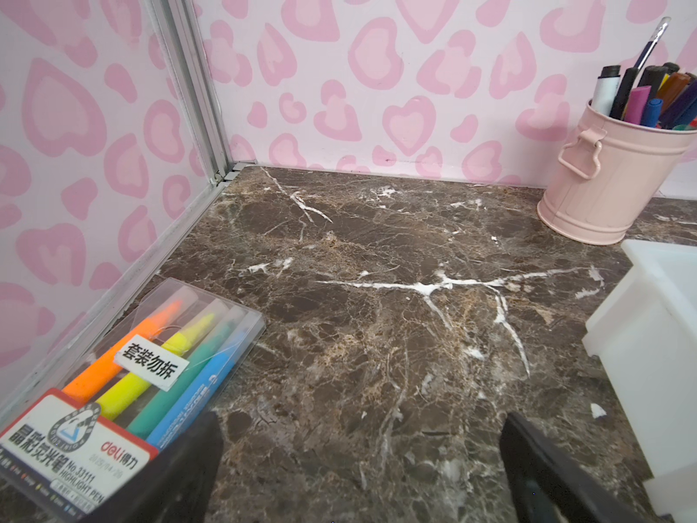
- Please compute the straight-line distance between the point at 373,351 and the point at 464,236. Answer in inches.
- 6.8 inches
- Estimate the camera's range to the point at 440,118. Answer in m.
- 0.403 meters
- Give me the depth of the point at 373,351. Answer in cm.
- 22.8 centimeters
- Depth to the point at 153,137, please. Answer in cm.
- 37.8 centimeters
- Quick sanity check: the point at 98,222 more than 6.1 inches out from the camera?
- Yes
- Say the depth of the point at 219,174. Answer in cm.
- 48.3 centimeters
